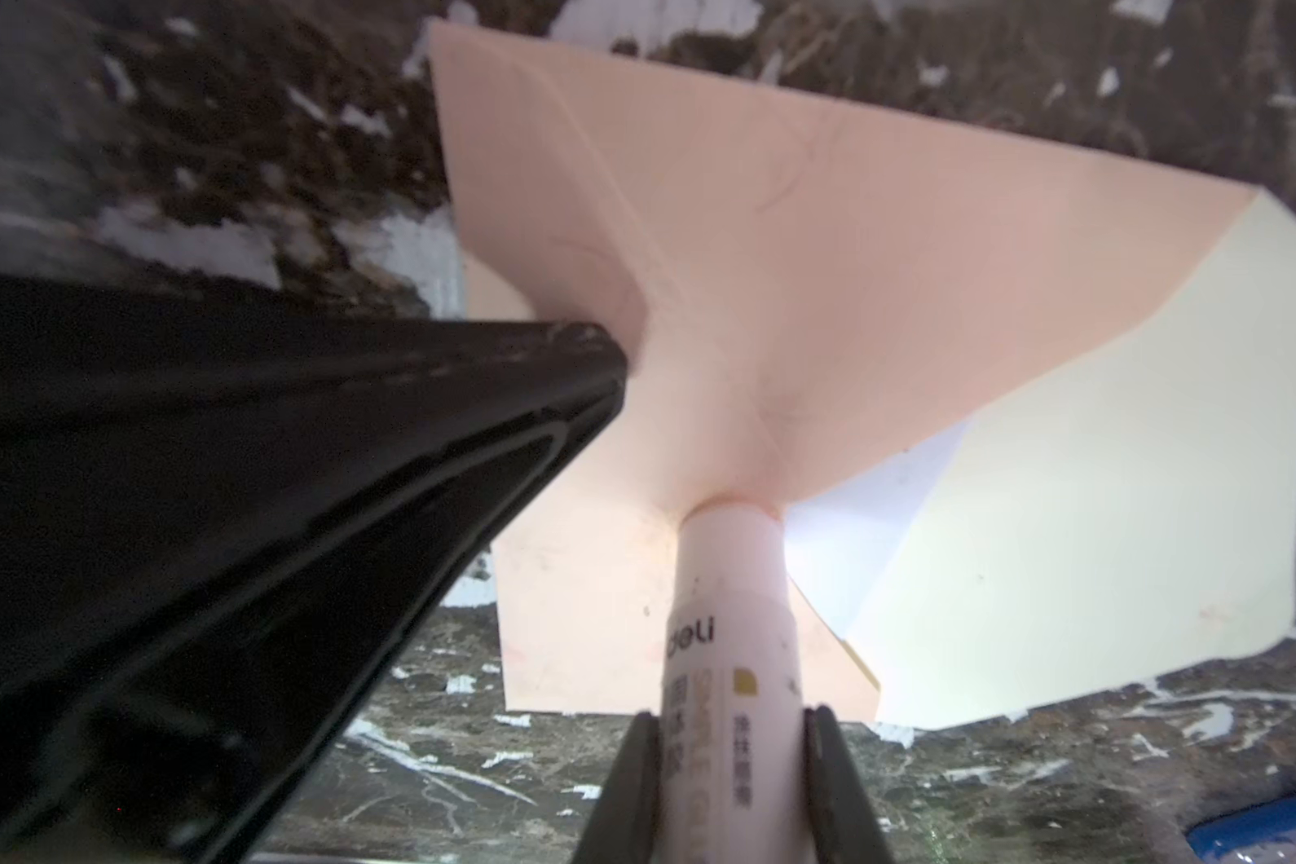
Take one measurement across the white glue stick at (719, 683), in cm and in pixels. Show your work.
Physical size ≈ 2.2 cm
Opposite edges: (663, 683), (800, 683)
Size in the image = 800 - 663 = 137 px
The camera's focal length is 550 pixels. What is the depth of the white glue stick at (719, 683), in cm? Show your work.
Distance = focal length × physical size / size in the image = 550 × 2.2 / 137 = 8.8 cm
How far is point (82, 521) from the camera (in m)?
0.04
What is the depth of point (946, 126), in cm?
7.5
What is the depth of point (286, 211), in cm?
8.0
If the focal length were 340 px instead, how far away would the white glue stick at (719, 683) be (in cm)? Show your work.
Distance = focal length × physical size / size in the image = 340 × 2.2 / 137 = 5.5 cm
